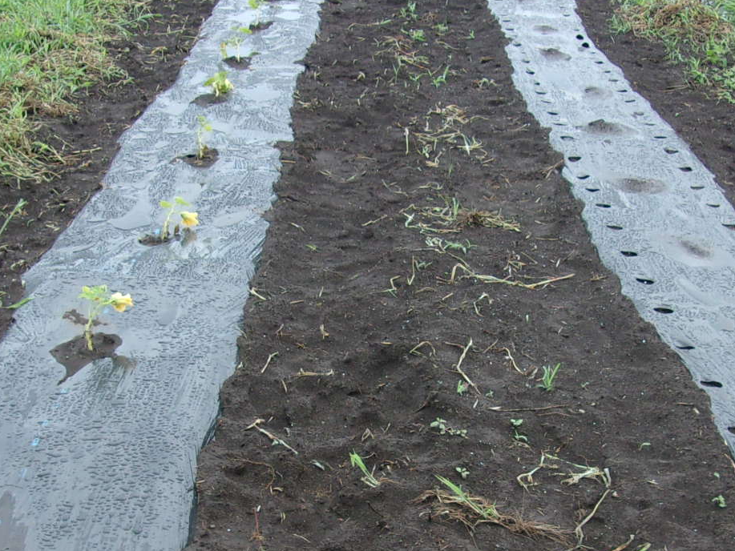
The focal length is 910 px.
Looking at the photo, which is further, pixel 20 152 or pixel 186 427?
pixel 20 152

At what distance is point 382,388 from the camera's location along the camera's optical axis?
2.45 metres

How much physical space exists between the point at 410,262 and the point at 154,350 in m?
0.88

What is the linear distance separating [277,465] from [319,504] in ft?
0.55

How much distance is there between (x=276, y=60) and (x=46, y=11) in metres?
1.28

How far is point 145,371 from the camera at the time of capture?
2503 millimetres

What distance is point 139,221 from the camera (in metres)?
3.28

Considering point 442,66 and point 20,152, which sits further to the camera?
point 442,66

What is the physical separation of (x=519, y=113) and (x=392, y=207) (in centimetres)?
117

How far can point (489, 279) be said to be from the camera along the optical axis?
292 centimetres

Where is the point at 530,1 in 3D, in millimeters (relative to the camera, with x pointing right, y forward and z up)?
(1047, 5986, 1714)

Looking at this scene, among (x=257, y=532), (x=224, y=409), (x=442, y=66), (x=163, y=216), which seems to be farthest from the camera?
(x=442, y=66)

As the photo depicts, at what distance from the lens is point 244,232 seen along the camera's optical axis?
3203 mm

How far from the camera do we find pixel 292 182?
360 cm

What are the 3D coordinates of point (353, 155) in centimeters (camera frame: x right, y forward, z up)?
(-5, 390, 48)

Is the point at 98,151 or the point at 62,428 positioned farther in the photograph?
the point at 98,151

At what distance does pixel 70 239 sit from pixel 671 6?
3.95 m

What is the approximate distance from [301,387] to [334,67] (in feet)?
8.92

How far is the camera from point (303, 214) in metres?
3.39

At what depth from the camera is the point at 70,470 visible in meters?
2.17

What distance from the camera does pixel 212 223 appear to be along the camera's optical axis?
129 inches

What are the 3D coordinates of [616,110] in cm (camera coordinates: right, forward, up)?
(116, 425, 75)

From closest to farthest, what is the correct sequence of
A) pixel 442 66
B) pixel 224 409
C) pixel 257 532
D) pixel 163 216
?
pixel 257 532 → pixel 224 409 → pixel 163 216 → pixel 442 66
